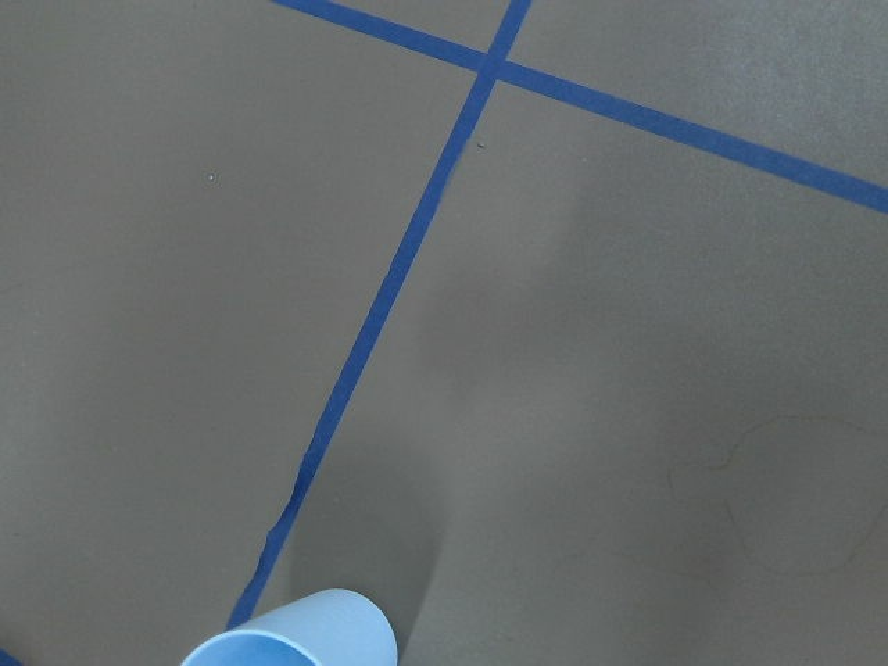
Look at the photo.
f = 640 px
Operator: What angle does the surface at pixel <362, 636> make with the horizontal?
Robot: 88°.
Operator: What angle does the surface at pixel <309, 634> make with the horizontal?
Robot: 82°.
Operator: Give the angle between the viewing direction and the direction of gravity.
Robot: 14°.
